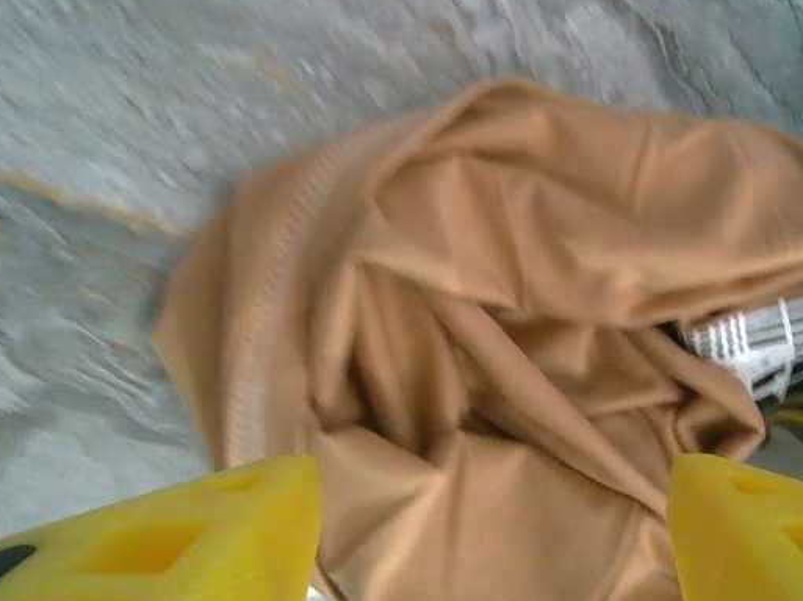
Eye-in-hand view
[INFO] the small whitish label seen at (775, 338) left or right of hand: Right
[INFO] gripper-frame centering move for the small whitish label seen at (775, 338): Right by 8.8 centimeters, down by 3.3 centimeters
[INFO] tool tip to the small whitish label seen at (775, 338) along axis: 9.3 centimeters
